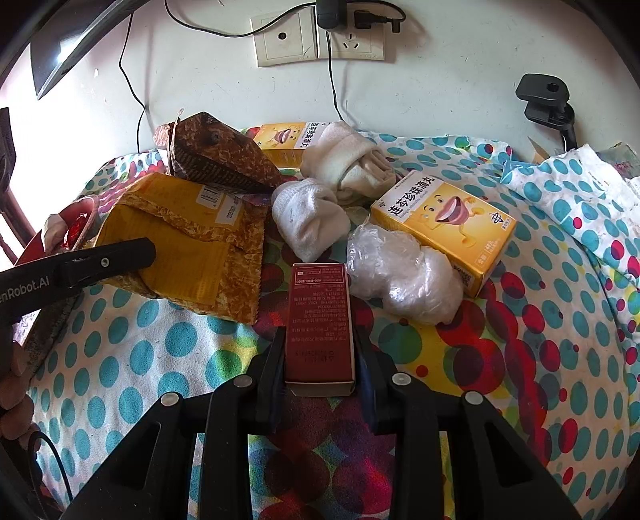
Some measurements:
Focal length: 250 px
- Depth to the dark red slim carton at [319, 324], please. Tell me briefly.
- Looks like 104 mm.
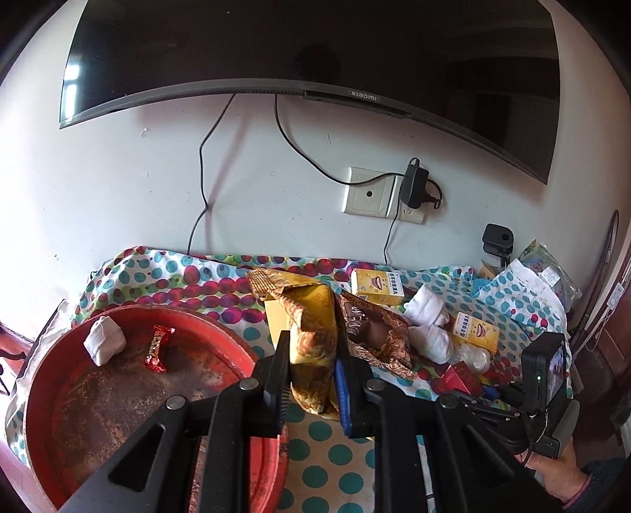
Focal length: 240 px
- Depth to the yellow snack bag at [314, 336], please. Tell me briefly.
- Looks like 92 mm.
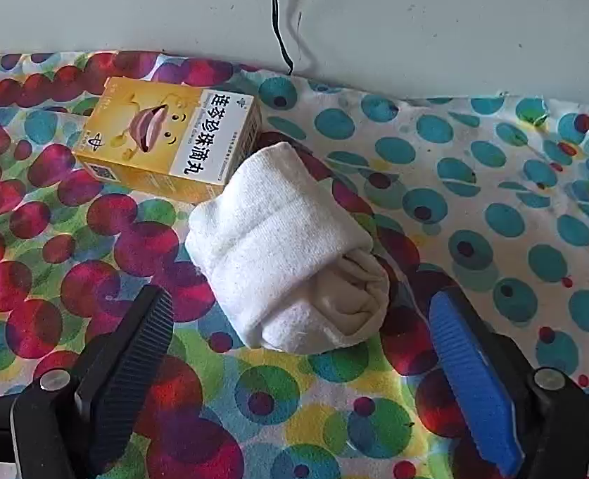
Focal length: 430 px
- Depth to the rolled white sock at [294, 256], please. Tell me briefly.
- Looks like 140 mm.
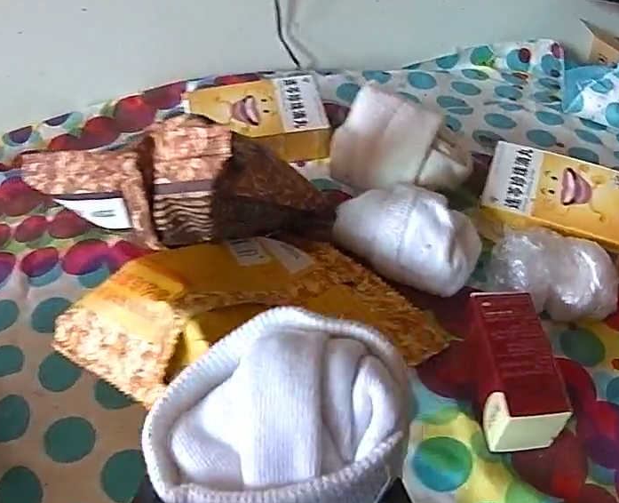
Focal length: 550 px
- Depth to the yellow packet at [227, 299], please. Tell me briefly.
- Looks like 201 mm.
